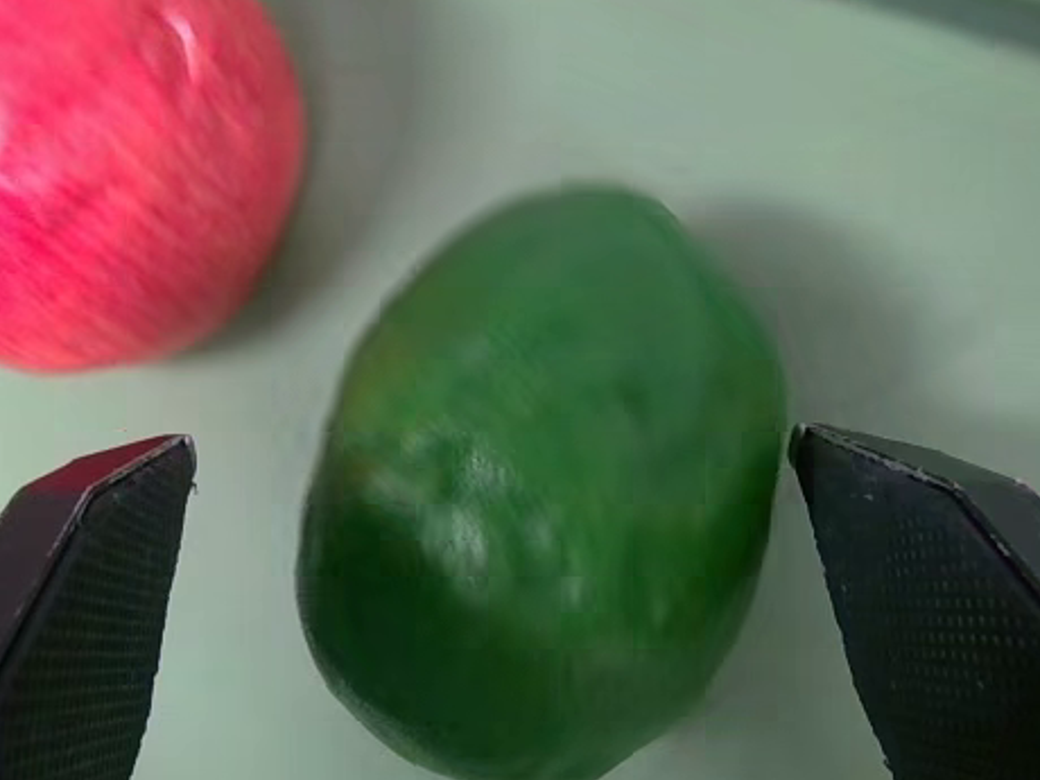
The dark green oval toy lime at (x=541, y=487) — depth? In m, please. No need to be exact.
Roughly 0.09 m from the viewpoint.
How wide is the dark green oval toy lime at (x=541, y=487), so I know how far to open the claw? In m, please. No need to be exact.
I'd put it at 0.05 m.
